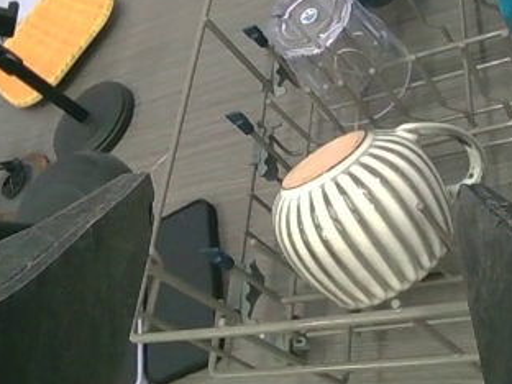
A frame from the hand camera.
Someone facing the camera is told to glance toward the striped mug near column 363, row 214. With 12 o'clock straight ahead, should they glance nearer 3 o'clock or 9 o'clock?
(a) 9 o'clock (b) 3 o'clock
(a)
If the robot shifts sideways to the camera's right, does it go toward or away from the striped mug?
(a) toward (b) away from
(a)
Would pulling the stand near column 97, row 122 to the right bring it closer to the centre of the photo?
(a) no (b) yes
(b)
